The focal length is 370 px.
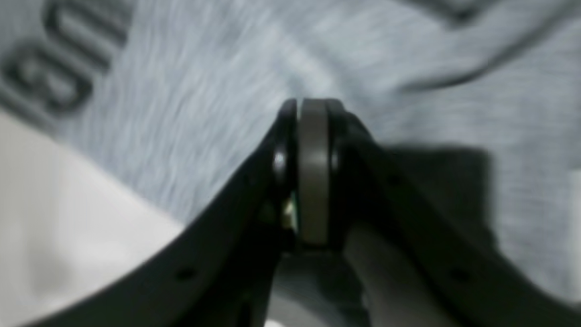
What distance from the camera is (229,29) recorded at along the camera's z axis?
14.1cm

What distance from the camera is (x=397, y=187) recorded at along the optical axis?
0.08 metres

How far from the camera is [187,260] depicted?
63 mm

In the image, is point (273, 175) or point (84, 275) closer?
point (273, 175)

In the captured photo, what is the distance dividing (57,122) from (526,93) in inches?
7.29

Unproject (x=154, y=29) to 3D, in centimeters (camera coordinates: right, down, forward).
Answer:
(-5.3, -5.3, 14.6)

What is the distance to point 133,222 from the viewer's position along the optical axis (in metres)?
0.16

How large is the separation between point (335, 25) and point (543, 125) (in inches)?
3.30

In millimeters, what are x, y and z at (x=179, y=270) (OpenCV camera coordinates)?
(-17, 17, 60)

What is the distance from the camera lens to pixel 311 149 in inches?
3.69

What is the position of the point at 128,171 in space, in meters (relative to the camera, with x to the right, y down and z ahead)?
(-0.066, 0.003, 0.157)

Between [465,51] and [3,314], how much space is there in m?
0.23

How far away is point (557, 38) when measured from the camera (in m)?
0.12

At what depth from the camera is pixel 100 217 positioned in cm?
16.2

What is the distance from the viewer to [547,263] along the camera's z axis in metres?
0.13

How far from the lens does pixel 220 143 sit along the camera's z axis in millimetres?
148

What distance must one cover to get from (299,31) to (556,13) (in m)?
0.09

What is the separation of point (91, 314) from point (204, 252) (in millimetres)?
18

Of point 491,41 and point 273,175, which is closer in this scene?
point 273,175

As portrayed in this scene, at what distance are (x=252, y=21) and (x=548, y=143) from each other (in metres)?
0.12

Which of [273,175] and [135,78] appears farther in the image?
[135,78]
